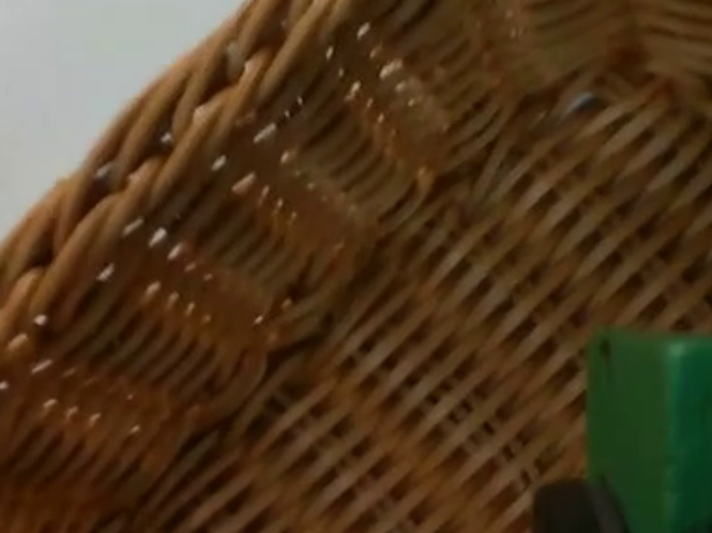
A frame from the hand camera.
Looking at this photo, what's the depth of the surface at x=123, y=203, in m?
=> 0.178
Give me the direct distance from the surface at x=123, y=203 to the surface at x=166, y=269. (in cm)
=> 1.9
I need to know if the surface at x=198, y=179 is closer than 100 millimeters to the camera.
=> No
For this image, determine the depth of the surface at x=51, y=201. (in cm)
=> 18.2
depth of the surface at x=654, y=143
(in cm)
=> 21.3
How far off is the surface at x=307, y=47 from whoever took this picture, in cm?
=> 17.7
